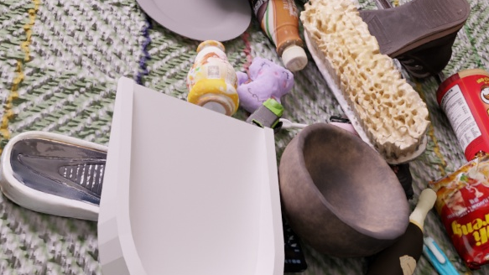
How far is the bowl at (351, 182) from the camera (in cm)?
87.5
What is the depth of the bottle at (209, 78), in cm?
94.6
